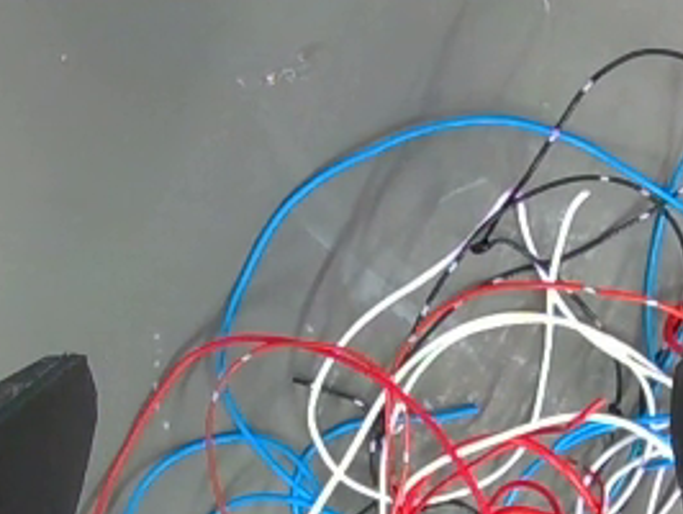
Let me know the depth of the spot at (111, 116).
A: 21 inches B: 10 inches
B

Give the 3D distance separating the spot at (214, 29) and the spot at (181, 381).
A: 4 inches B: 1 inch C: 2 inches
A

How far away from the viewer does the spot at (181, 381) sit?
A: 11 inches B: 16 inches
A

